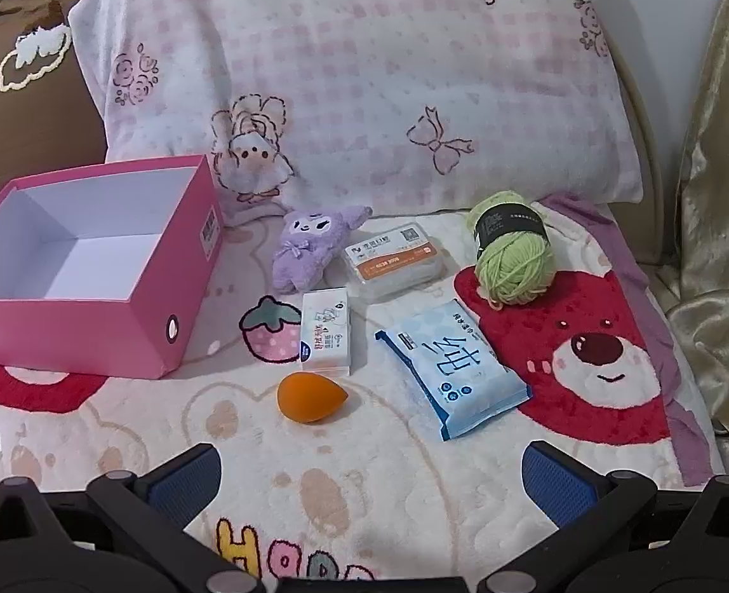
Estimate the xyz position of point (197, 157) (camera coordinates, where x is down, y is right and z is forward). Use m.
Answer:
(-0.148, -0.174, 0.461)

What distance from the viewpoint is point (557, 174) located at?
1.617 feet

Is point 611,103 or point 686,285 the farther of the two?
point 686,285

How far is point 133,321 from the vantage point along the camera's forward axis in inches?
13.69

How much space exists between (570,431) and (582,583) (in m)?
0.332

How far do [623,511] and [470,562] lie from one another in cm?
26.0

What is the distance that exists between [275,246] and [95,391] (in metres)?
0.244

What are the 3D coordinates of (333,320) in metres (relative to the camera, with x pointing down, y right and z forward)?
(0.021, -0.027, 0.422)

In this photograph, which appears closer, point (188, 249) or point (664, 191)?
point (188, 249)

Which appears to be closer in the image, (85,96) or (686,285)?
(85,96)

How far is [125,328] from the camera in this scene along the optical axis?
13.91 inches

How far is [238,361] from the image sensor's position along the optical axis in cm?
41.6

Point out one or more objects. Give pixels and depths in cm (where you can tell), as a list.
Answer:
- clear orange-labelled pack [396, 265]
- orange egg-shaped sponge [310, 397]: 36.4 cm
- empty pink box [56, 332]: 36.3 cm
- purple plush [310, 250]: 46.0 cm
- bear-patterned blanket [602, 358]: 38.7 cm
- green yarn ball [514, 253]: 40.4 cm

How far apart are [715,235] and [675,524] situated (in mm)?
797

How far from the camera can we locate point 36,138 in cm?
55.7

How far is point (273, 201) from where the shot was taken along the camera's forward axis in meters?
0.540

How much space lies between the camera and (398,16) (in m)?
0.456

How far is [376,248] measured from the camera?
18.40 inches
